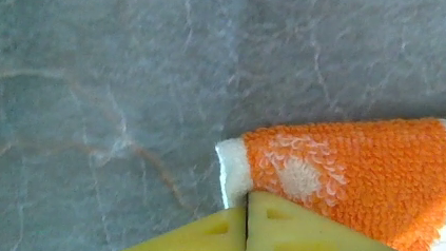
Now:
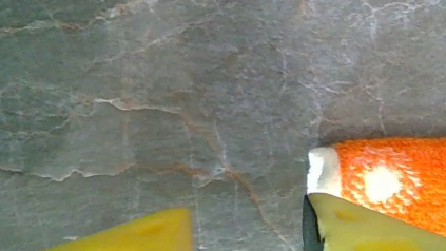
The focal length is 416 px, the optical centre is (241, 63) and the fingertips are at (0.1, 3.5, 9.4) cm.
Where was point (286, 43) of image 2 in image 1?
out of view
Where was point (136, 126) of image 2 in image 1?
[14, 96]
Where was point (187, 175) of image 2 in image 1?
[82, 153]
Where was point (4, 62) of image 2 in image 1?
out of view
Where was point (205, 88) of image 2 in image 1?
[91, 43]
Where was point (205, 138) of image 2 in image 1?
[98, 107]
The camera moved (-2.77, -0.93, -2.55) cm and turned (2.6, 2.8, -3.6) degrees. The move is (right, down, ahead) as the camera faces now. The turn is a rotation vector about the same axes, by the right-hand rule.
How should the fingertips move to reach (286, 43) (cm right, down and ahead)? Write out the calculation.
Match in image 1: out of view, so can't triangulate
Depth by eye ≈ 11.7 cm
Right of the camera = (x - centre x) * depth / focal length = (286 - 241) * 11.7 / 416 = 1.3 cm
Down from the camera = (y - centre y) * depth / focal length = (43 - 63) * 11.7 / 416 = -0.6 cm
Offset = (right, down, depth) - fingertips = (1.3, -0.6, 11.7) - (0.1, 3.5, 9.4) = (1.2, -4.1, 2.3) cm
Between the fingers? no
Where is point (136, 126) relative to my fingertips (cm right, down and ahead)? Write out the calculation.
Match in image 1: (14, 96)
Lens distortion: small
Corrected for the turn = (14, 96) rotated by (-2.6, -2.8, 3.6) degrees = (-16, 101)
Parallax in x = -16 - 136 = -152 px
Pixels from centre = -16 - 241 = -257 px
Depth = (focal length * move right - pixels from centre * move ahead) / parallax = (416 * (-2.77) - (-257) * (-2.55)) / (-152) = (-1152.32 - 655.35) / (-152) = -1807.67 / (-152) = 11.9 cm
Right of the camera = (x - centre x) * depth / focal length = (136 - 241) * 11.9 / 416 = -3.0 cm
Down from the camera = (y - centre y) * depth / focal length = (126 - 63) * 11.9 / 416 = 1.8 cm
Offset = (right, down, depth) - fingertips = (-3.0, 1.8, 11.9) - (0.1, 3.5, 9.4) = (-3.1, -1.7, 2.5) cm
Between the fingers? no
